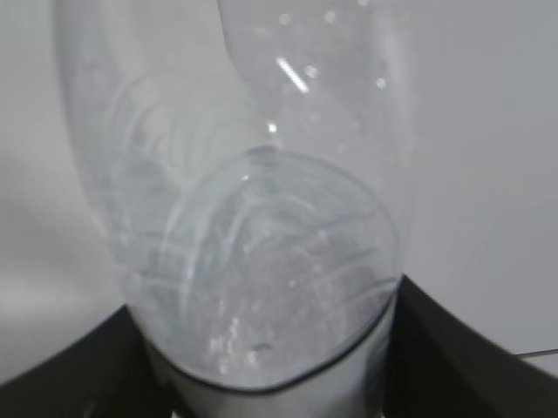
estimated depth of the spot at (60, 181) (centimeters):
21.0
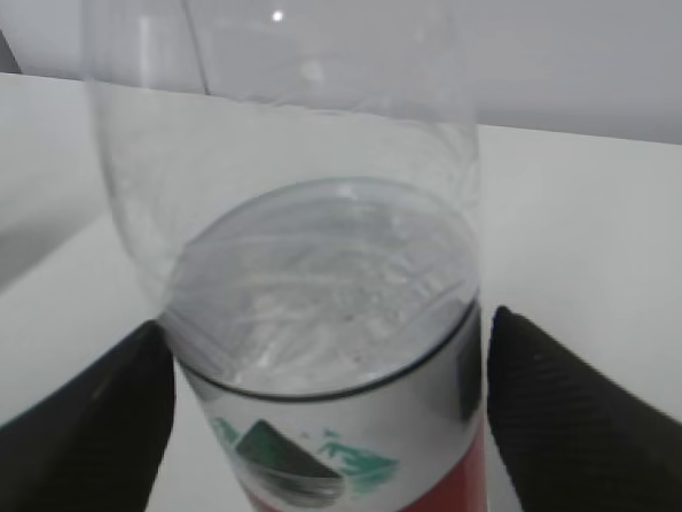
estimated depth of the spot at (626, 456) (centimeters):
7.5
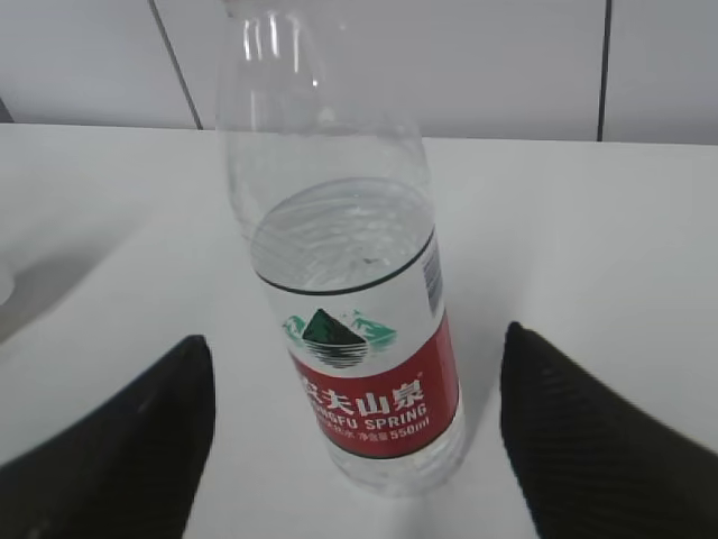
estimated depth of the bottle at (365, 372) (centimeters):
18.4
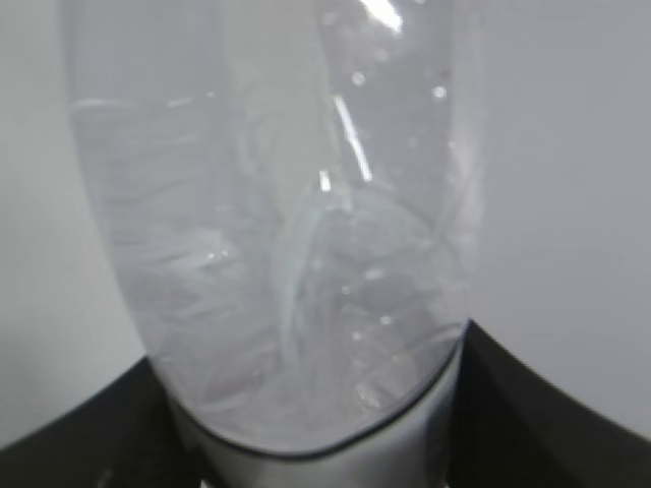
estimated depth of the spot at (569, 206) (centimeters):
26.4
